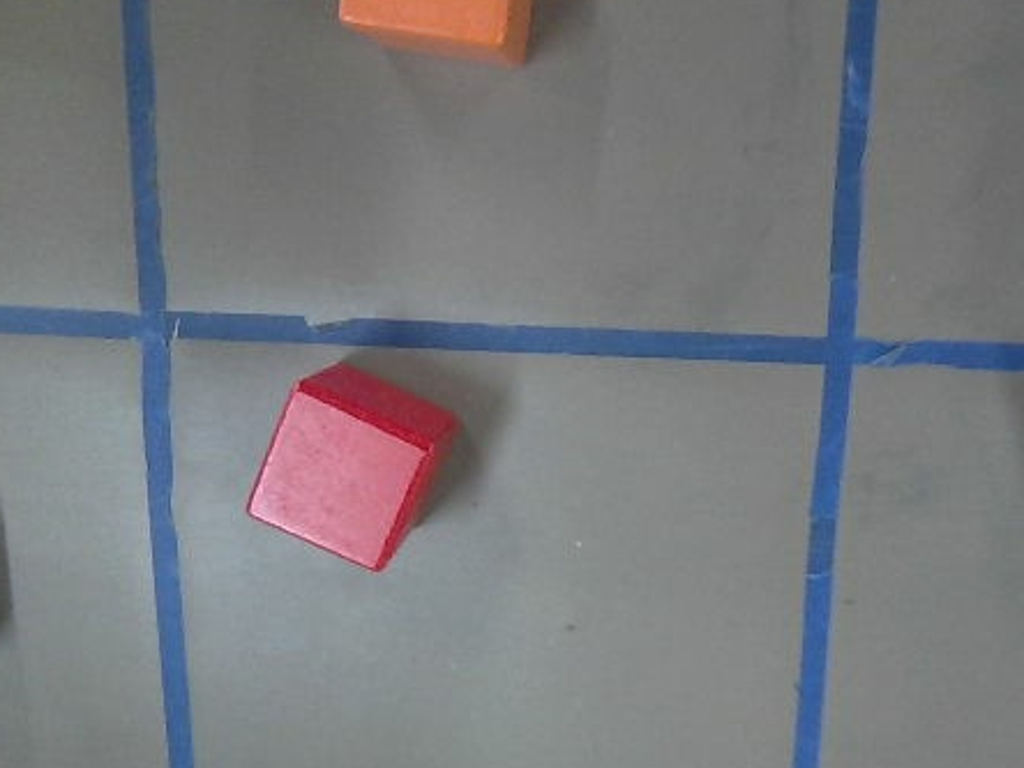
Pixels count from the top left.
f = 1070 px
Query: In this gripper camera view, is the red block @ column 356, row 450 too wide to fit between fingers that open to 3 in? (yes/no)
Result: no
Query: If the camera stays put, does the red block @ column 356, row 450 need to go right or left to end up horizontally centred?
Result: right
